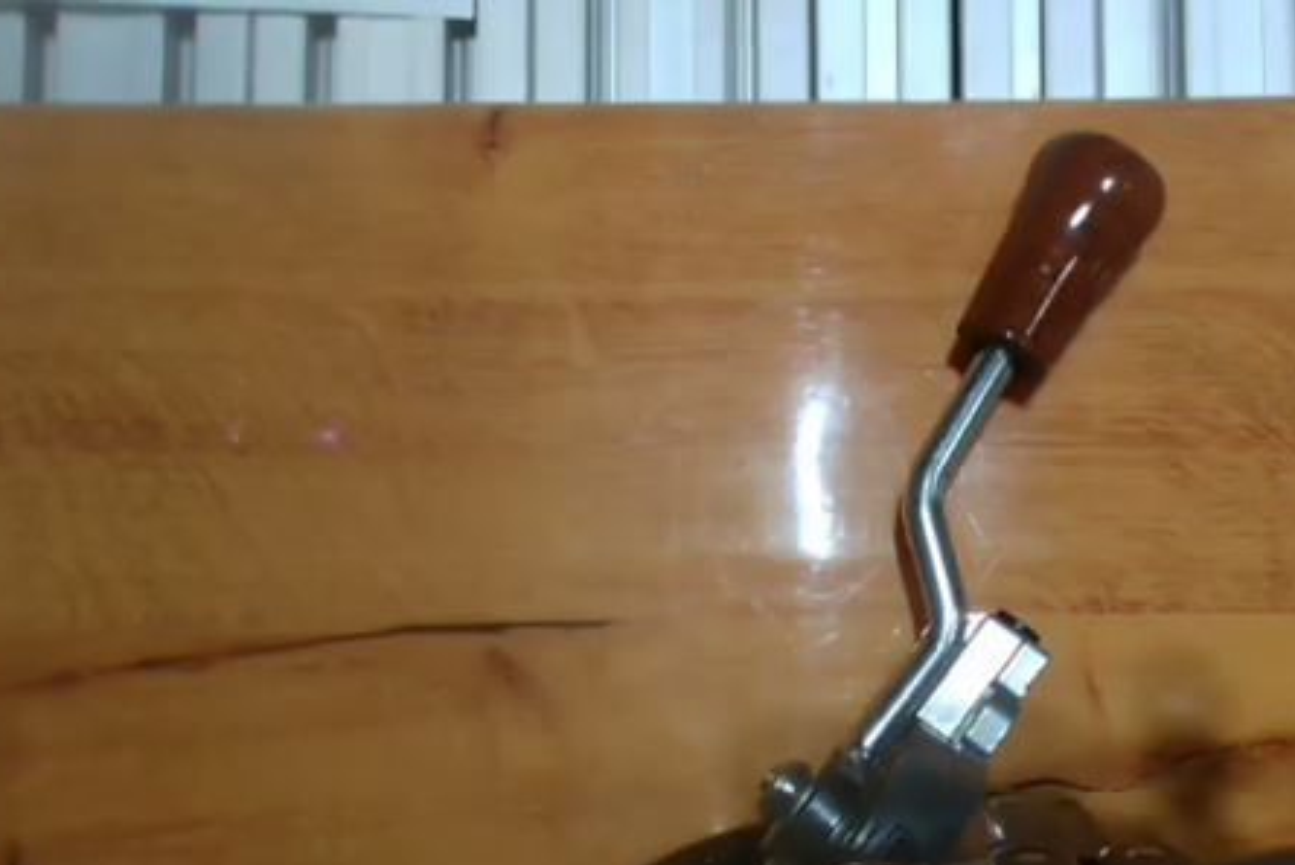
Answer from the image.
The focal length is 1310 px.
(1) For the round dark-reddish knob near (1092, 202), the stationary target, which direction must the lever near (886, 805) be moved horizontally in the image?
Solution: Right.
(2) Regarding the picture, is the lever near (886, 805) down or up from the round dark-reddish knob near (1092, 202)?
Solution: Down.
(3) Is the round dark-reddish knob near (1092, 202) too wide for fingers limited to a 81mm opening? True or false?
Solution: False.
